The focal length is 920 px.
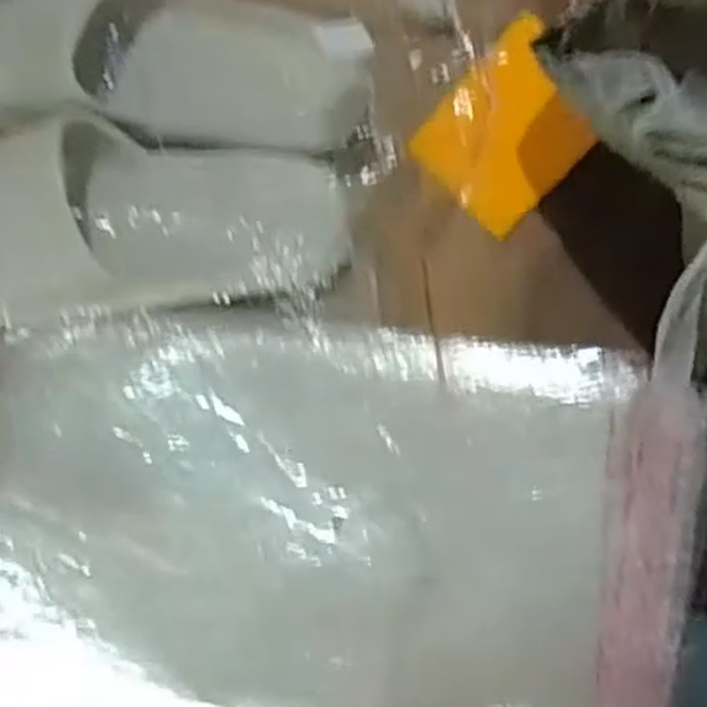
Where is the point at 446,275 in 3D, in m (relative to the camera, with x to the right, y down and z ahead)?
(0.056, -0.046, 0.558)

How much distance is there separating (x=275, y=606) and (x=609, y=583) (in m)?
0.188

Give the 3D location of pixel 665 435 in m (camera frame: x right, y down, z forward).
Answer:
(0.168, 0.044, 0.490)

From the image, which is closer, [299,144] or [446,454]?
[446,454]

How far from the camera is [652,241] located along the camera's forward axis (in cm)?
59.8

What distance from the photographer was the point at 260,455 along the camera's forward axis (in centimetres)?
52.2

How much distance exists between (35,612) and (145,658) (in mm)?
68

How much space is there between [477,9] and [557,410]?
0.251 meters

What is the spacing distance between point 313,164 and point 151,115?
9.8 centimetres

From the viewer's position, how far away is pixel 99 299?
52.7 centimetres

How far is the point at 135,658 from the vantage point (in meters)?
0.517

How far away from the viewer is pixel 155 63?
0.552 metres

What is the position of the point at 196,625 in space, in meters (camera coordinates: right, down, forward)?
(-0.090, 0.156, 0.519)

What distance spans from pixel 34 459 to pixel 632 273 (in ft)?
1.286

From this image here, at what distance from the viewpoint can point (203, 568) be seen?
0.523 metres

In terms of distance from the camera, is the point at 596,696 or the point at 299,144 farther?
the point at 299,144

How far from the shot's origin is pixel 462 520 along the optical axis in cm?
51.2

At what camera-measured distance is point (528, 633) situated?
50.7 centimetres

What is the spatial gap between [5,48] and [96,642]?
1.155ft

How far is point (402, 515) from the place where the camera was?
517 mm
